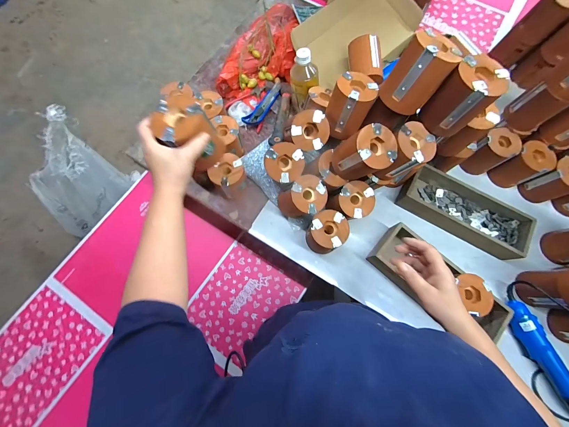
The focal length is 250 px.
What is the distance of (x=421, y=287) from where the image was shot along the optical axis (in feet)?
1.149

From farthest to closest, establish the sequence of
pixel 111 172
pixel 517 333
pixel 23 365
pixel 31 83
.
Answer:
pixel 31 83, pixel 111 172, pixel 23 365, pixel 517 333

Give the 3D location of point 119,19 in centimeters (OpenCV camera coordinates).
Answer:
(-105.3, -123.8, 161.8)

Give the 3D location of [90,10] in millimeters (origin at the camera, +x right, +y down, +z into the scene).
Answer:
(-1284, -1344, 1677)

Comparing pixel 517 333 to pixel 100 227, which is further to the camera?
pixel 100 227

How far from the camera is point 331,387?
0.196 m

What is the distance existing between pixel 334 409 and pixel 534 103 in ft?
2.437

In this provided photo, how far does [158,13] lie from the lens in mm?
1575

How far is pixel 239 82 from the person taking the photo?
2.300 ft

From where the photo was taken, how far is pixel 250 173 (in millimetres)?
626

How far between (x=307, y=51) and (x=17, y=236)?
1.663 meters

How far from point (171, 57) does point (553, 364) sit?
86.02 inches

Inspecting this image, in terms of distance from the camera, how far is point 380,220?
635mm

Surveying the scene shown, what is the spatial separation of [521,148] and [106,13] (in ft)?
7.559

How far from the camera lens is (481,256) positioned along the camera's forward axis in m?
0.613

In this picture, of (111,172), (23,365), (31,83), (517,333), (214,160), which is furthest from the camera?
(31,83)

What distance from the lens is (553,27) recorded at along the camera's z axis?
24.58 inches

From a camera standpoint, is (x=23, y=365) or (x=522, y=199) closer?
(x=522, y=199)

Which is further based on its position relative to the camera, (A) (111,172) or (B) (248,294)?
(A) (111,172)

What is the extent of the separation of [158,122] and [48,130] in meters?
0.749

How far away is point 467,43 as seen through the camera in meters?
0.633

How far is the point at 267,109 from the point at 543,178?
69.6 centimetres

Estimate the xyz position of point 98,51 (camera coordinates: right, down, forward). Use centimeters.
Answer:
(-118.0, -102.7, 160.9)
